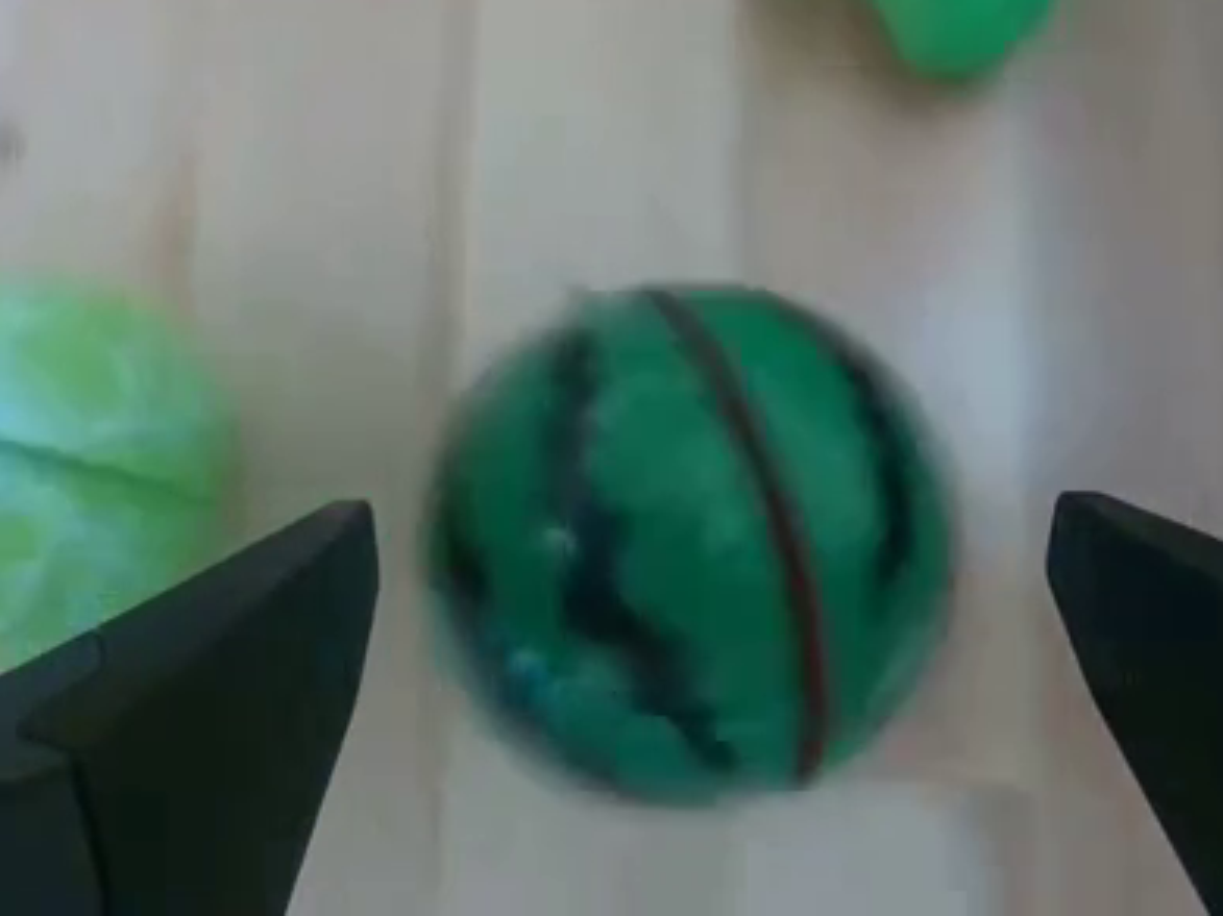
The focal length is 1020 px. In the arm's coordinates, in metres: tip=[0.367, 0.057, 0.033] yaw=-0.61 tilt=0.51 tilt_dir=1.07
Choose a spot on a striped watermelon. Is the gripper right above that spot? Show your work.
Striped watermelon: pixel (689, 514)
Spot straight below the gripper: (718, 532)
Offset right in the picture: about -0.004 m
Offset up in the picture: about 0.002 m
Picture right, in the arm's axes = (cos(yaw), sin(yaw)) = (cos(-0.61), sin(-0.61)) = (0.820, -0.573)
Picture up, in the arm's axes = (-sin(yaw), cos(yaw)) = (0.573, 0.820)
Move = offset right * picture right + offset up * picture up = -0.004 * (0.820, -0.573) + 0.002 * (0.573, 0.820) = (-0.002, 0.004) m
New position = tip + move = (0.367, 0.057) + (-0.002, 0.004) = (0.365, 0.061) m
Distance to move = sqrt((-0.002)^2 + 0.004^2) = 0.004 m
Lined up (within 0.02 m)? 0.004 < 0.02, so yes
